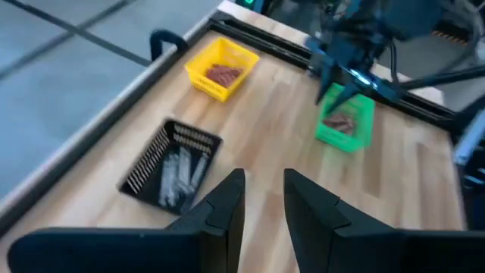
After going 60 centimetres forward, am I still short of the black bin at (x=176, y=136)? Write 1 for yes and 0 for no.
Answer:
0
So is the black bin left of the fingers, or right of them? Answer in a sentence.
Answer:
For alignment with the black bin, the direction of travel is left.
